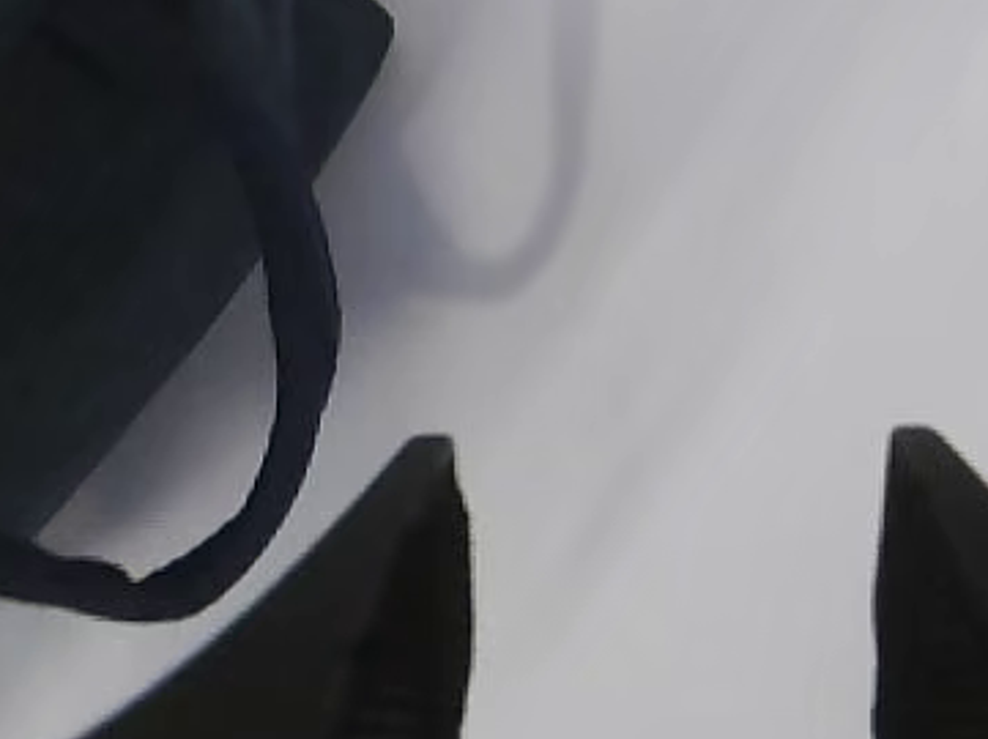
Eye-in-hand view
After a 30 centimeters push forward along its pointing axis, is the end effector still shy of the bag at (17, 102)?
no
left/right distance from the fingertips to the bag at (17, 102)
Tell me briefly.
For the bag at (17, 102): 13.2 centimeters to the left.
